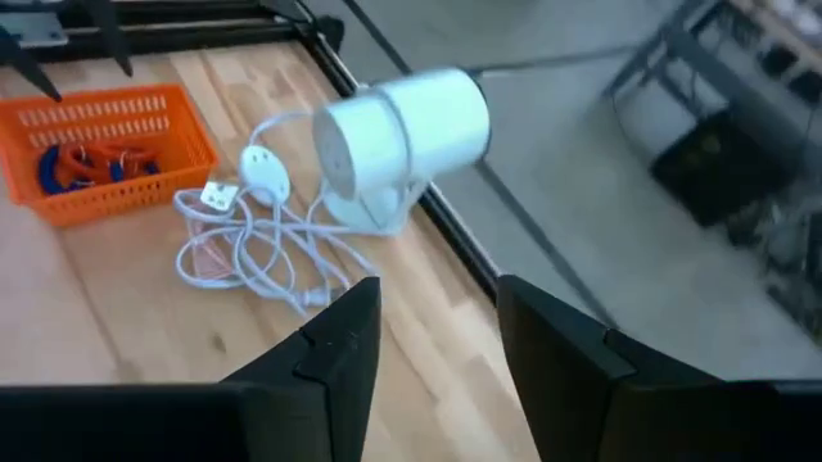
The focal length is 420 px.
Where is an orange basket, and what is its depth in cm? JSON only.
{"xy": [144, 116], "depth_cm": 42.5}
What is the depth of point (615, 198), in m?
2.177
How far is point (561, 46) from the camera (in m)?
2.823
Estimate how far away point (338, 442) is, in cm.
6.7
